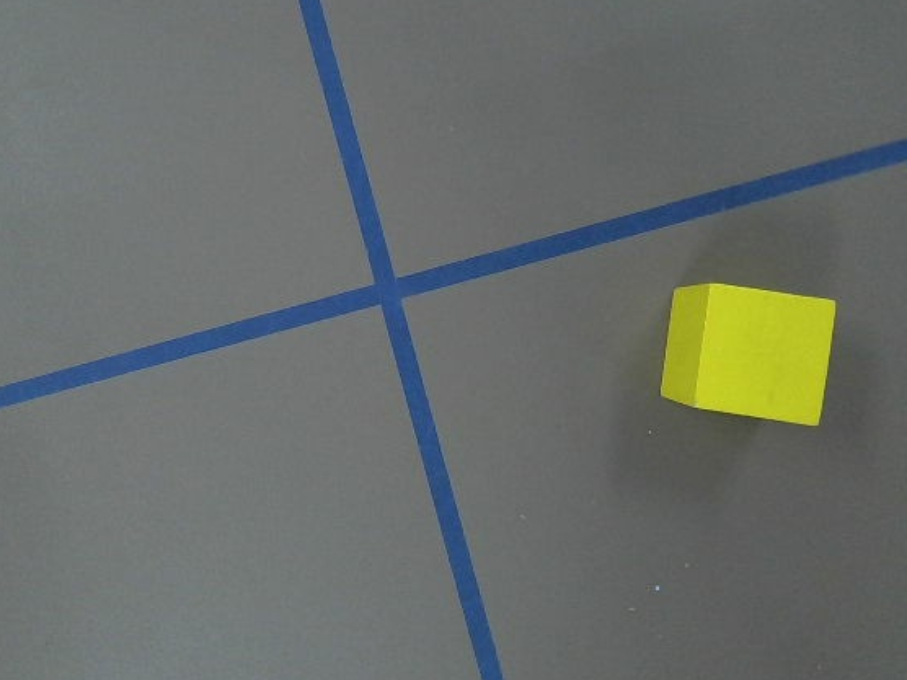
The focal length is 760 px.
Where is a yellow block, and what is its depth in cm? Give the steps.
Pixel: (747, 354)
Edge pixels: (665, 340), (828, 363)
Size in the image = √((828 - 665)² + (363 - 340)²) = 165 px
Real size ≈ 6.7 cm
Depth = focal length · real size / size in the image = 760 · 6.7 / 165 = 30.9 cm
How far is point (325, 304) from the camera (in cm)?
36.3
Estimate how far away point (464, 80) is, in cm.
36.0
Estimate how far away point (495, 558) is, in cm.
35.7
